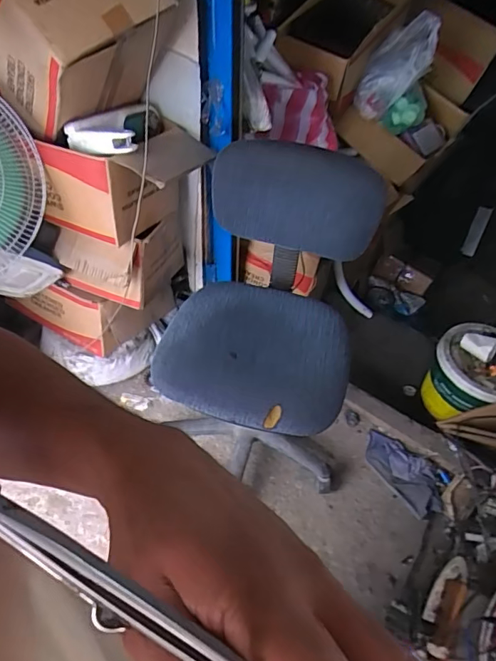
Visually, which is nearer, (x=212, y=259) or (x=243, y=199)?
(x=243, y=199)

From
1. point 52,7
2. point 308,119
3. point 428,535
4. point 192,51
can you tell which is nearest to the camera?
point 52,7

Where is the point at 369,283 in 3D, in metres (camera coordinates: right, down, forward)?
(0.570, -0.223, 2.198)

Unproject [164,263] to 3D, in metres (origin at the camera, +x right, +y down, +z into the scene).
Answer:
(-0.233, -0.187, 1.322)

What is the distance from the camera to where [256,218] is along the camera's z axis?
1099mm

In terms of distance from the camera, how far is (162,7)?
87.6 centimetres

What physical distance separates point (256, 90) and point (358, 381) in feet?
3.70

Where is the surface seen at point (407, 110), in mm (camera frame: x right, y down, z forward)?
(511, -705, 1505)

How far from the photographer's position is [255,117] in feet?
3.83

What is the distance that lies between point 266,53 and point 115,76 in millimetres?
482

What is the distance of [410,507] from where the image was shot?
1.35 m

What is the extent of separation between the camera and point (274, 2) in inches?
57.07

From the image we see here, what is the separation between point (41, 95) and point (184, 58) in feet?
1.04

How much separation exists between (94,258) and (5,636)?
1.08 meters

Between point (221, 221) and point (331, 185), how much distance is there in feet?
0.96

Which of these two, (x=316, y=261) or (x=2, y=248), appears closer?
(x=2, y=248)

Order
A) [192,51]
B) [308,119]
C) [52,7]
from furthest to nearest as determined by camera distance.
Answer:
[308,119] > [192,51] > [52,7]

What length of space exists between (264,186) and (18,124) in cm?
52.2

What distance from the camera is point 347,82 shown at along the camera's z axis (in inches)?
57.03

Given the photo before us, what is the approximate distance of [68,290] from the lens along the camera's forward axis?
1322mm

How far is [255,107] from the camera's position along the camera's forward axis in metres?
1.17

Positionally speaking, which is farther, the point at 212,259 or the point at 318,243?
the point at 212,259

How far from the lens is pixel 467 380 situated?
4.634ft
